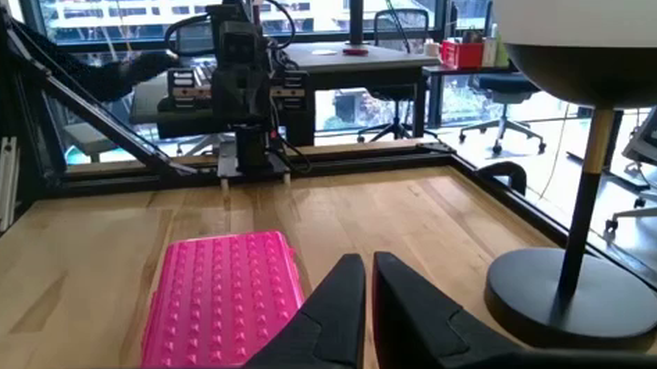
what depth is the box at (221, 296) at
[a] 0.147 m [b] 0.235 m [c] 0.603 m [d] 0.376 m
[d] 0.376 m
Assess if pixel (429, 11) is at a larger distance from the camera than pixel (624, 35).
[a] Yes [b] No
[a] Yes
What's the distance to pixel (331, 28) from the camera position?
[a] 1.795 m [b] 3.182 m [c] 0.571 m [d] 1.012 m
[b] 3.182 m
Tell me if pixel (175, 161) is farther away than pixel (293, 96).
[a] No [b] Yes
[b] Yes
